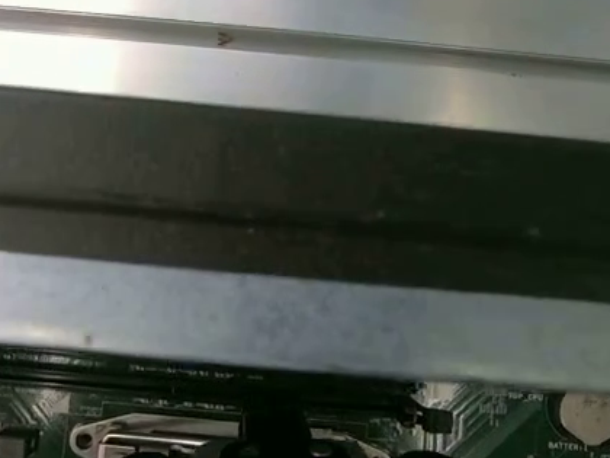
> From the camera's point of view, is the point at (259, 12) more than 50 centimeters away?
no
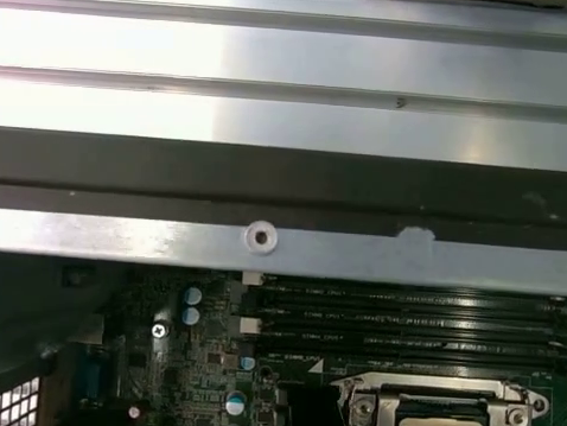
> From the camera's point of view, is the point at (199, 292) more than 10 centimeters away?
yes
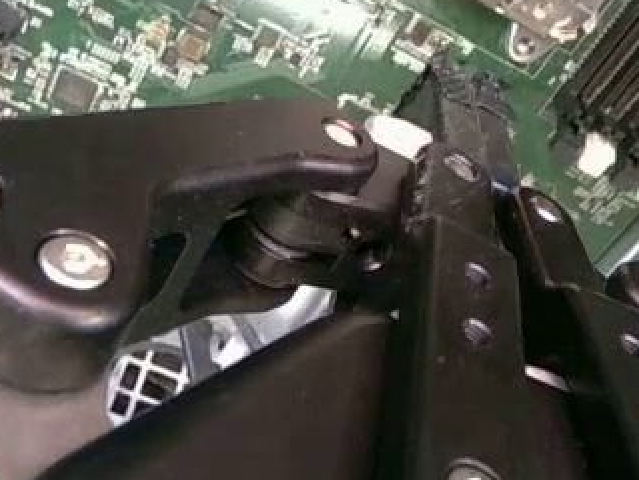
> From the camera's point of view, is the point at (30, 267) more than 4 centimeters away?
yes
